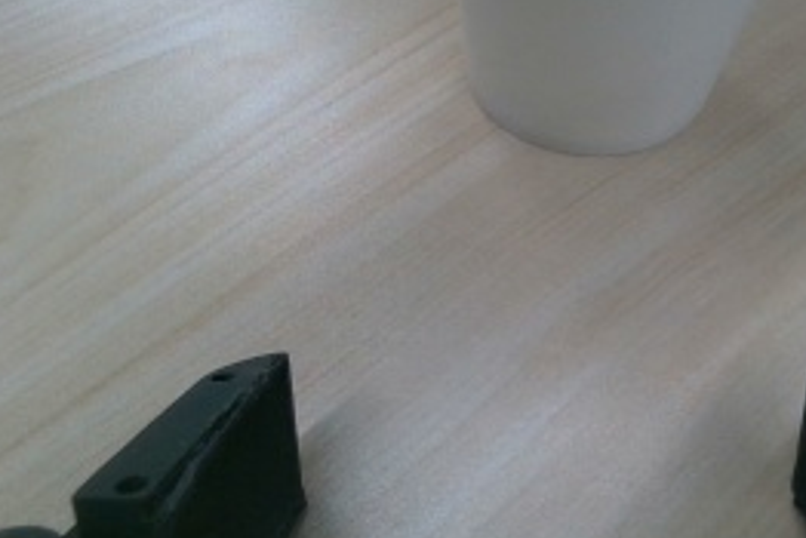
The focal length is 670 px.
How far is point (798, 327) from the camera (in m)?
0.12
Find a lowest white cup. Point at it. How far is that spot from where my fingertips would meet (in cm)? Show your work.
Where the fingertips would meet: pixel (540, 395), depth ≈ 11.4 cm
Lowest white cup: pixel (598, 53), depth ≈ 11.8 cm
Ahead = object depth - fingertip depth = 11.8 - 11.4 = 0.4 cm
Right of the fingertips ≈ 1.1 cm
Down from the fingertips ≈ -6.0 cm
Straight-line distance = sqrt(ahead^2 + right^2 + down^2) = sqrt(0.4^2 + 1.1^2 + (-6.0)^2) = 6.1 cm
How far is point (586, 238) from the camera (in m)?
0.13
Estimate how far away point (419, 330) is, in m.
0.12
